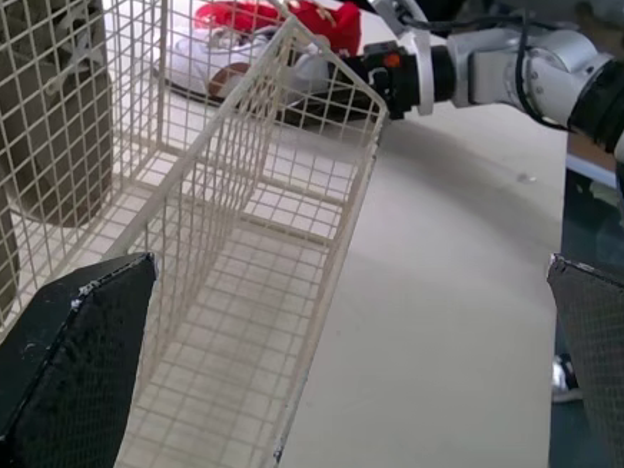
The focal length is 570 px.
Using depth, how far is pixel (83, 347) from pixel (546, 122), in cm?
44.8
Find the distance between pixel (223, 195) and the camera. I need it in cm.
33.0
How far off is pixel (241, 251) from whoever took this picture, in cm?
37.1
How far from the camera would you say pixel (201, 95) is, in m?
0.473
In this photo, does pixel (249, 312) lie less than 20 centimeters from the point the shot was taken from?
No.
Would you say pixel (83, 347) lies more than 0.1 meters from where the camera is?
No.
